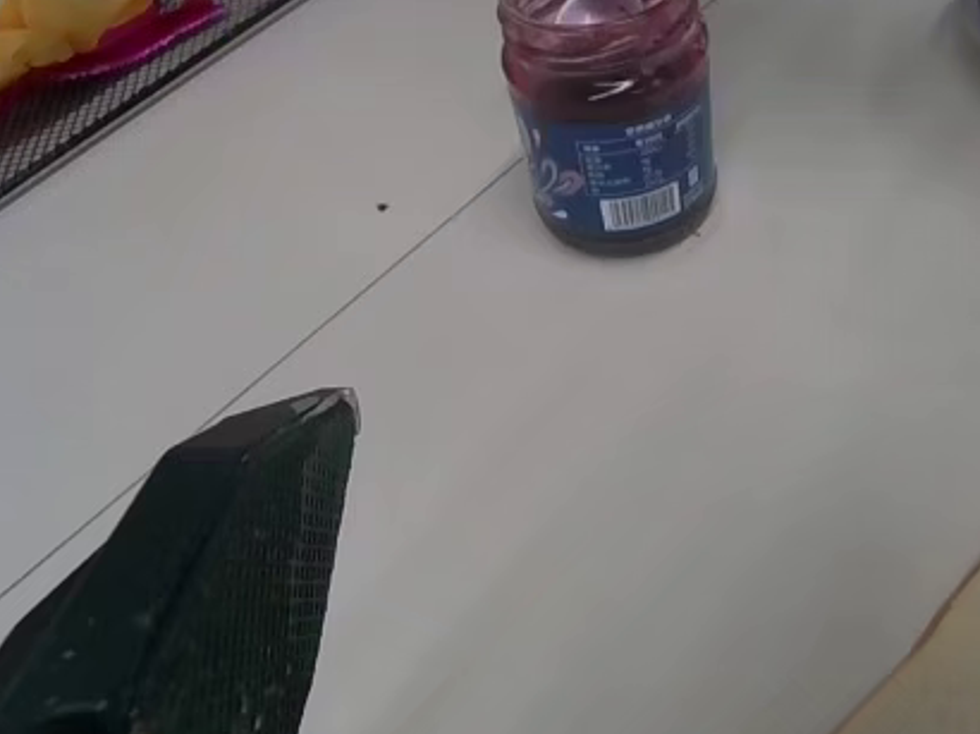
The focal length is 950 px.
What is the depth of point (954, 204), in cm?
28.7
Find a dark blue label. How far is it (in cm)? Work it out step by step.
Location: (608, 180)
Endpoints: (531, 172), (710, 156)
Apparent span = √((710 - 531)² + (172 - 156)²) = 180 px
Physical span ≈ 5.2 cm
Distance from the camera = focal length × physical span / apparent span = 950 × 5.2 / 180 = 27.4 cm
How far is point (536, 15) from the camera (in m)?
0.24
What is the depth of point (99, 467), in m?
0.27
